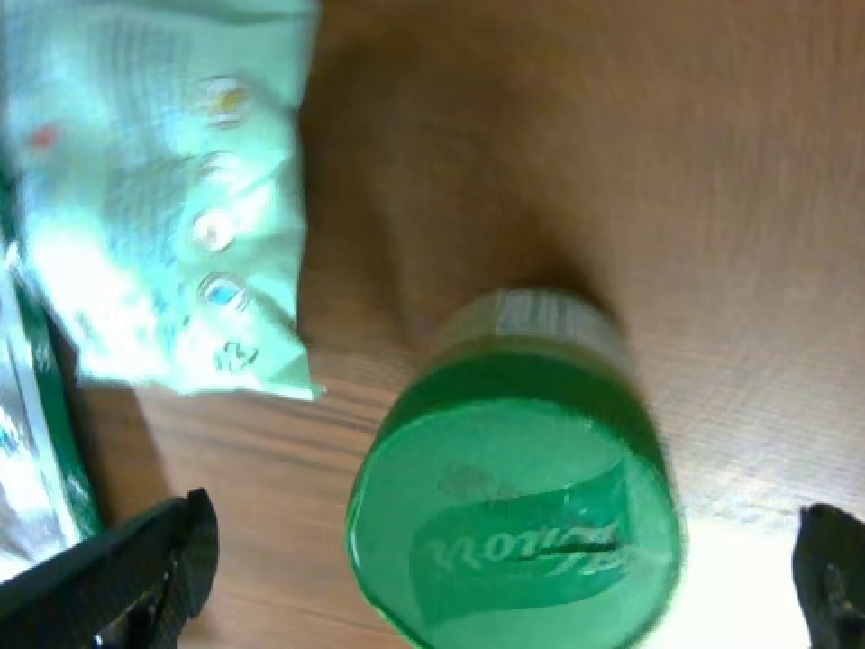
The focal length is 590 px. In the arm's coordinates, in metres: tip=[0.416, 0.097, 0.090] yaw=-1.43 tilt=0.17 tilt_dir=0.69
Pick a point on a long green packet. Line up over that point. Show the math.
Long green packet: pixel (148, 89)
Going straight down, the gripper lands at: (497, 483)
Error right in the image ≈ -0.085 m
Error up in the image ≈ 0.075 m
Image right, in the arm's axes = (cos(yaw), sin(yaw)) = (cos(-1.43), sin(-1.43)) = (0.140, -0.990)
Image up, in the arm's axes = (-sin(yaw), cos(yaw)) = (0.990, 0.140)
Move = error right · image right + error up · image up = -0.085 · (0.140, -0.990) + 0.075 · (0.990, 0.140) = (0.062, 0.095) m
Goal = tip + move = (0.416, 0.097) + (0.062, 0.095) = (0.478, 0.192) m
Length of the move = √(0.062² + 0.095²) = 0.113 m
Lined up already (within 0.02 m)? 0.113 ≥ 0.02, so no
